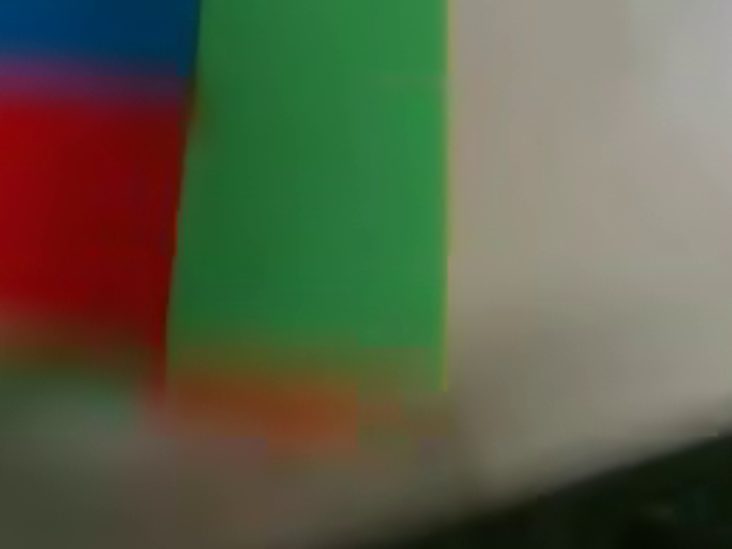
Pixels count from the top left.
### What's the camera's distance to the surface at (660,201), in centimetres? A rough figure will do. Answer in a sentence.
Seen from the camera, the surface at (660,201) lies at a depth of 16 cm.

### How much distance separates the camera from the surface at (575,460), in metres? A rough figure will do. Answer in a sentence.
The estimated depth of the surface at (575,460) from the camera is 0.14 m.

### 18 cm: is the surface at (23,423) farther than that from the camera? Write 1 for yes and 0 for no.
0

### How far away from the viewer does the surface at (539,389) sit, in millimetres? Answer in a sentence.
The surface at (539,389) has a depth from the camera of 144 mm.

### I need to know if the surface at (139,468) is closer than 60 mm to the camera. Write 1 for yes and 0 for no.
0

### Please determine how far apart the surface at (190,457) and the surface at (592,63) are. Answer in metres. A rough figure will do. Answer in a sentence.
The actual distance between the surface at (190,457) and the surface at (592,63) is close to 0.09 m.

